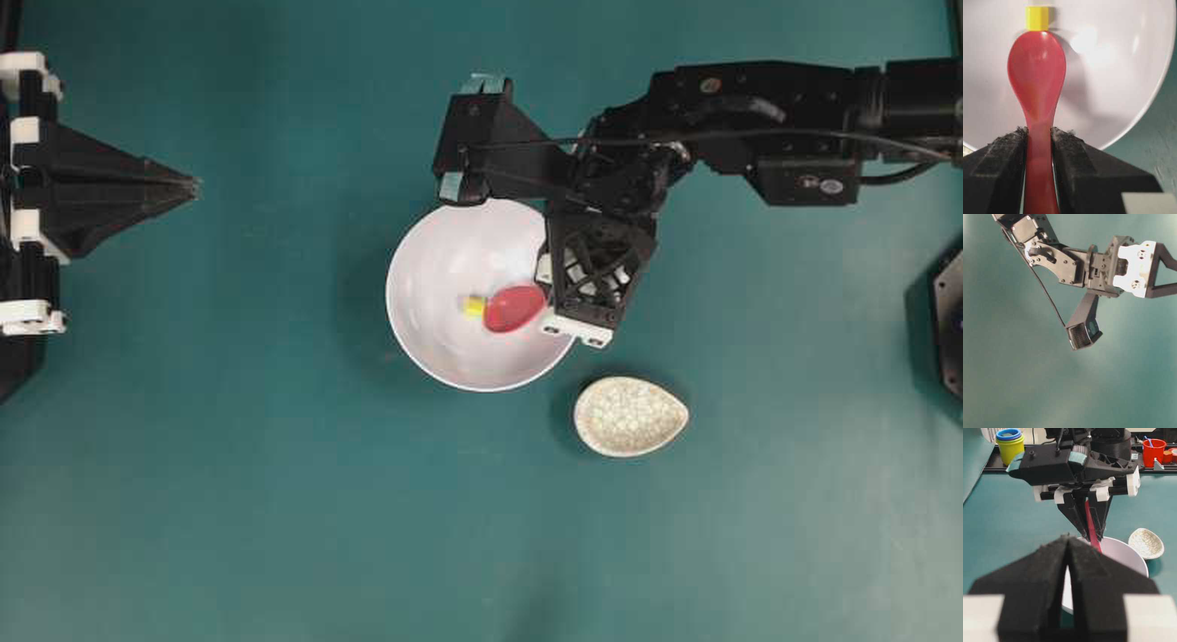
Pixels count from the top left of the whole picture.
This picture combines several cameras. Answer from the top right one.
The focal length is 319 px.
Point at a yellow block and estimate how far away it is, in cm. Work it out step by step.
Pixel: (1036, 18)
Edge pixels: (1026, 18), (1048, 18)
Size in the image = 1048 - 1026 = 22 px
Real size ≈ 1.5 cm
Distance from the camera = focal length * real size / size in the image = 319 * 1.5 / 22 = 21.8 cm
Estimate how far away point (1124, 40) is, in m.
0.193
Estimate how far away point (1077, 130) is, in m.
0.200
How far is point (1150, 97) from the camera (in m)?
0.166
